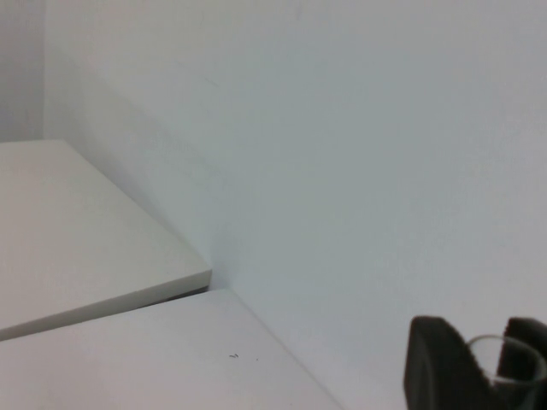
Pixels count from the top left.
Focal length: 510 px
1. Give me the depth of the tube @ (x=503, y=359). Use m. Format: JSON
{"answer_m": 0.113}
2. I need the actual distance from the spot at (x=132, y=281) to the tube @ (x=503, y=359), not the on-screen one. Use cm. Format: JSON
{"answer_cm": 61.8}
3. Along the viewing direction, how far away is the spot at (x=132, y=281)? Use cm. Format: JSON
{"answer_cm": 68.4}
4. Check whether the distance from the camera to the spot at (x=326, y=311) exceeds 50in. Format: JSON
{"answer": false}
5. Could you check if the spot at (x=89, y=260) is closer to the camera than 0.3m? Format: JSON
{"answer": false}
